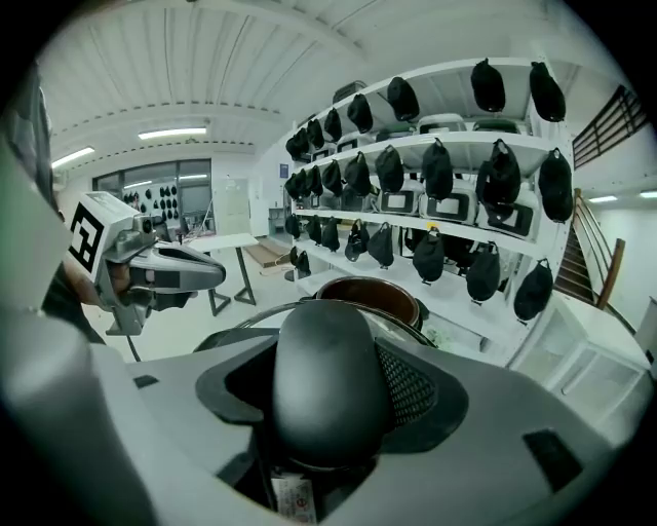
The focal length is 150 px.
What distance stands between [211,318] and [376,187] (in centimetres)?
203.5

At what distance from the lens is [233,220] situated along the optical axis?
3640 millimetres

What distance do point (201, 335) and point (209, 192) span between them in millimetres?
4010

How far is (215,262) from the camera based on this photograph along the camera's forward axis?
16.8 centimetres

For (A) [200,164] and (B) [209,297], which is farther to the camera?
(A) [200,164]

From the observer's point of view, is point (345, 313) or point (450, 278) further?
point (450, 278)

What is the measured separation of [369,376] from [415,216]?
40.17 inches

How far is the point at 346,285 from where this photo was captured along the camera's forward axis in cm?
41.8

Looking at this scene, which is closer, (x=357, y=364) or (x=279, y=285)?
(x=357, y=364)

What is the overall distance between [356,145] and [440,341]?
51.58 inches

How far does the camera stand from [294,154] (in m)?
1.33

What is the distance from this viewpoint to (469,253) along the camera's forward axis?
114.2cm

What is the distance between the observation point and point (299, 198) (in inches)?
61.34

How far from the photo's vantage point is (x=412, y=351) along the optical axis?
2.93 inches

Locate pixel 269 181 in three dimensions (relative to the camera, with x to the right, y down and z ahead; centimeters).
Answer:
(-163.2, -232.5, 402.0)

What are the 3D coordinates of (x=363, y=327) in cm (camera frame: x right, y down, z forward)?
(2.6, 4.6, 10.3)

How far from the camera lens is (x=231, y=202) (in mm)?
3496
